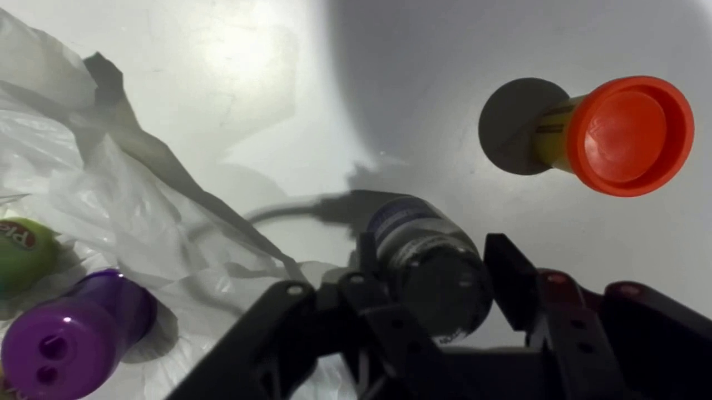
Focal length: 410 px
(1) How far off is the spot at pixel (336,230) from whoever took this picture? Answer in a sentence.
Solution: I'd say 23.3 centimeters.
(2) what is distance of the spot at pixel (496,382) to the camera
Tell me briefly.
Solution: 8.6 centimeters, roughly.
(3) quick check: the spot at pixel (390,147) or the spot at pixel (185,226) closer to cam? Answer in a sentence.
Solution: I'd say the spot at pixel (185,226).
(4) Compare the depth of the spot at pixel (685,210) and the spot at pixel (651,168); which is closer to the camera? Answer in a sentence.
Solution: That would be the spot at pixel (651,168).
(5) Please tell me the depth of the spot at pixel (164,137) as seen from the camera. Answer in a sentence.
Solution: I'd say 21.8 centimeters.
